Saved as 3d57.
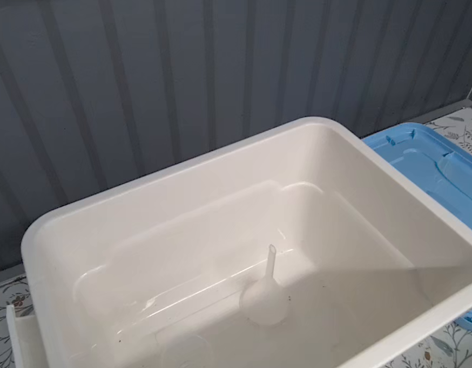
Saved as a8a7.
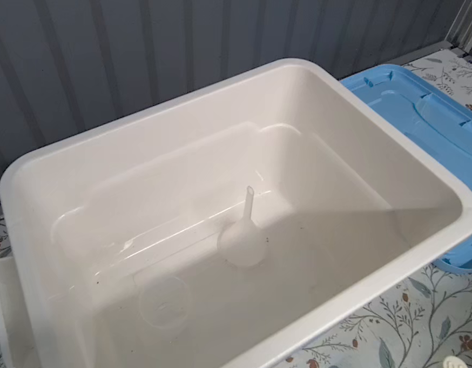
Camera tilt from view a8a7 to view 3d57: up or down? up
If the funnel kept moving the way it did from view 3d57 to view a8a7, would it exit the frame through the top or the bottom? the top
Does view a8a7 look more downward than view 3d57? yes
